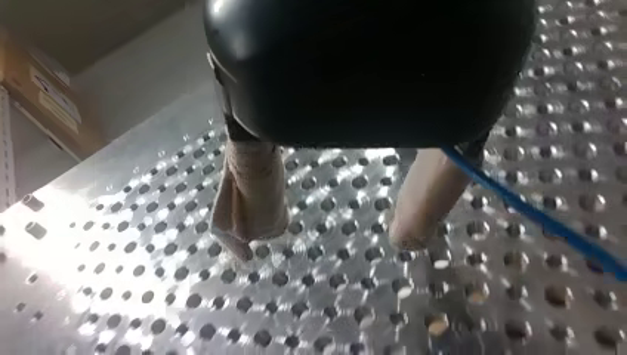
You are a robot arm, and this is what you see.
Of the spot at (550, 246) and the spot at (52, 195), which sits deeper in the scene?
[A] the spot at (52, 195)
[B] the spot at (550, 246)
[A]
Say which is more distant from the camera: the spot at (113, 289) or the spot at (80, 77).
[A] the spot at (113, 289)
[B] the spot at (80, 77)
[B]
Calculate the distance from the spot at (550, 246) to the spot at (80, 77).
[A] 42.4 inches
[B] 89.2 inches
[B]
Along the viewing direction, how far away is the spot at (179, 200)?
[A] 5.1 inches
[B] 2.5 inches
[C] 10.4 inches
[C]
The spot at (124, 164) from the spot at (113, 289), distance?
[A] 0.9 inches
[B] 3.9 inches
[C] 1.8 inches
[B]
